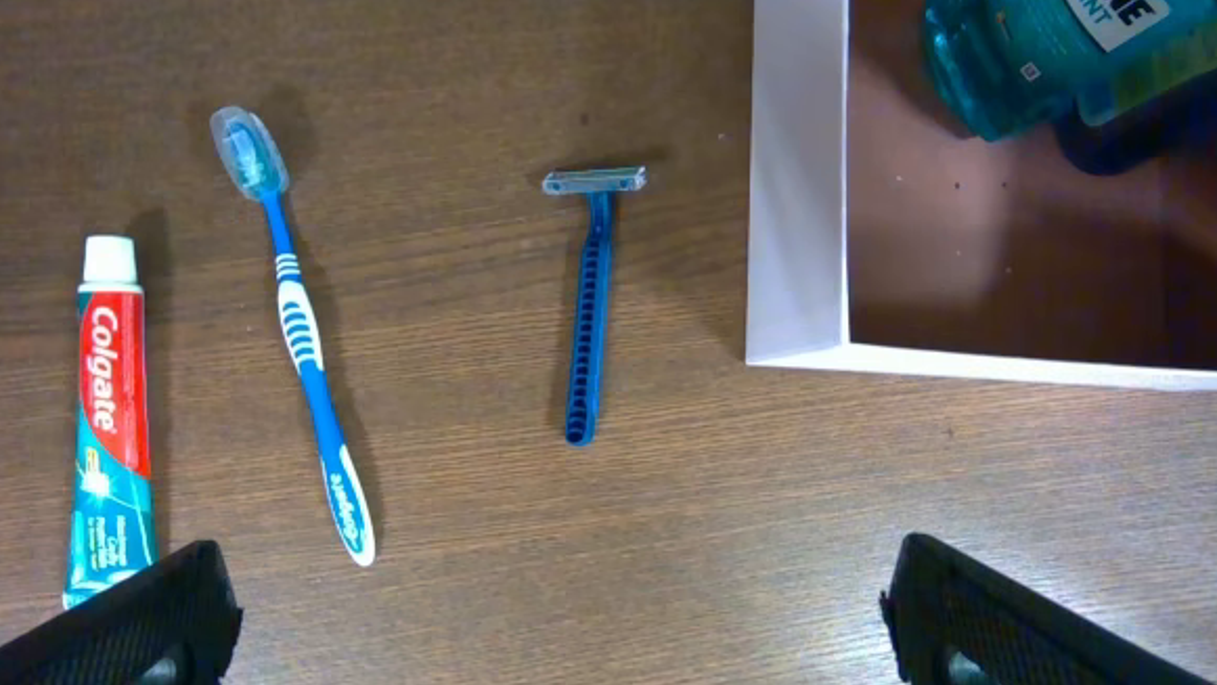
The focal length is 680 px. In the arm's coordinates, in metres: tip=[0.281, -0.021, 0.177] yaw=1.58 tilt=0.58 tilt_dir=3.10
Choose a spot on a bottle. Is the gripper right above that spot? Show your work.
Bottle: at (1037, 19)
Spot straight below the gripper: (550, 474)
Error right in the picture ~ 0.177 m
Error up in the picture ~ 0.167 m
Picture right, in the arm's axes = (cos(yaw), sin(yaw)) = (cos(1.58), sin(1.58)) = (-0.009, 1.000)
Picture up, in the arm's axes = (-sin(yaw), cos(yaw)) = (-1.000, -0.009)
Move = error right * picture right + error up * picture up = 0.177 * (-0.009, 1.000) + 0.167 * (-1.000, -0.009) = (-0.169, 0.175) m
Goal = tip + move = (0.281, -0.021) + (-0.169, 0.175) = (0.112, 0.154) m
Distance to move = sqrt((-0.169)**2 + 0.175**2) = 0.243 m
Lined up (within 0.02 m)? 0.243 >= 0.02, so no
